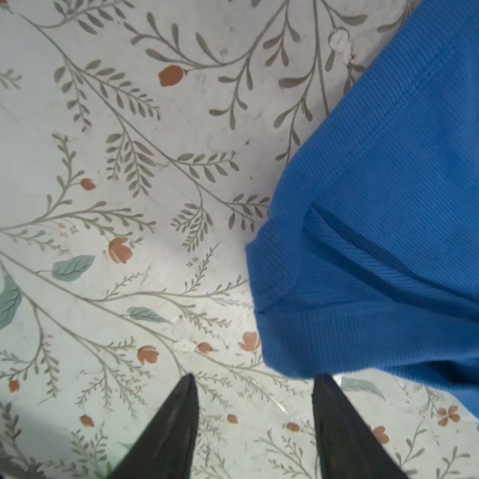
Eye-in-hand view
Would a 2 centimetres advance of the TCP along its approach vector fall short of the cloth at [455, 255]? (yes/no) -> Yes
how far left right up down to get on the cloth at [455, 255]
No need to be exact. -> 10 centimetres right / 2 centimetres up
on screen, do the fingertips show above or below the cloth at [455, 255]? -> Below
